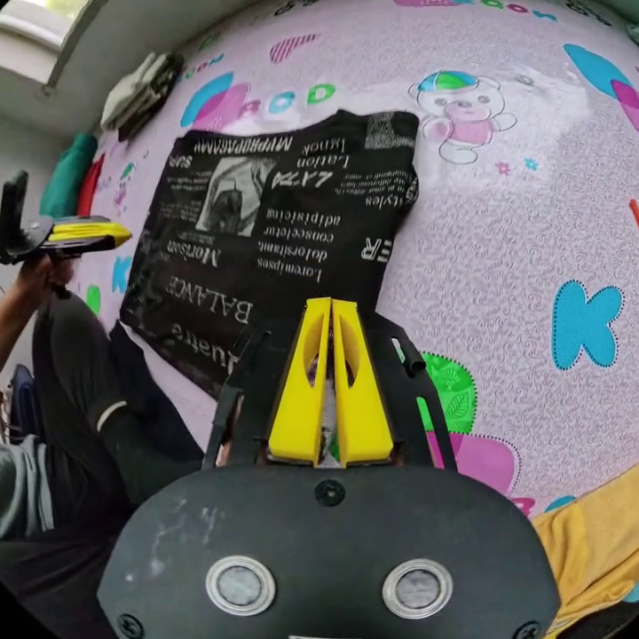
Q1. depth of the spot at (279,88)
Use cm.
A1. ~29.1 cm

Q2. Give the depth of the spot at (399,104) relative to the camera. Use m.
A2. ~0.220 m

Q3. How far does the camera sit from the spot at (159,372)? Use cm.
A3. ~36.8 cm

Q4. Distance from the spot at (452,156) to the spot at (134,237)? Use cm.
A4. ~57.5 cm

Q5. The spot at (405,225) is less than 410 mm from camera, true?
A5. yep

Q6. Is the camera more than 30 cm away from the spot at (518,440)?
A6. nope

